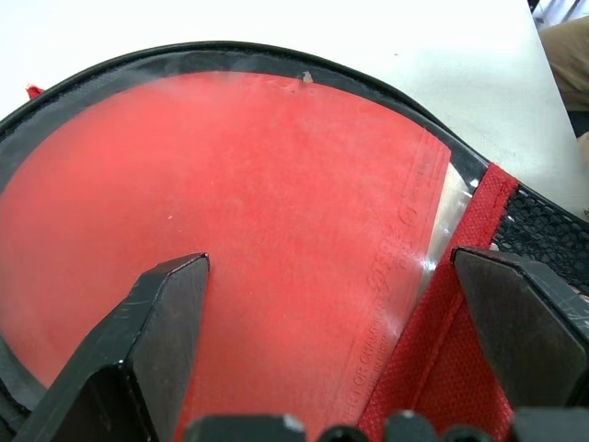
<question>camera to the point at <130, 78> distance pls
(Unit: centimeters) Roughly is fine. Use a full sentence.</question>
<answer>The distance from the camera to the point at <130, 78> is 14 cm.</answer>
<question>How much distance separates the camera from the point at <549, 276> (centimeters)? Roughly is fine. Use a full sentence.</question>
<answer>The camera is separated from the point at <549, 276> by 7 cm.</answer>
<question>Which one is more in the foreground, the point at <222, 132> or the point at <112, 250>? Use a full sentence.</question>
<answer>Between the point at <222, 132> and the point at <112, 250>, the one closer to the camera is the point at <112, 250>.</answer>
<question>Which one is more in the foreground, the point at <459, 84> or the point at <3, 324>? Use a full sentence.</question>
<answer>Between the point at <459, 84> and the point at <3, 324>, the one that comes first in depth is the point at <3, 324>.</answer>
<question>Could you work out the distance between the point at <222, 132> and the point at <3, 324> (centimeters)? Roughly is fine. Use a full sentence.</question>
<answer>The distance of the point at <222, 132> from the point at <3, 324> is about 9 cm.</answer>
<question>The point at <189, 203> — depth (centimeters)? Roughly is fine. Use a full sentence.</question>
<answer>The estimated depth of the point at <189, 203> from the camera is 12 cm.</answer>
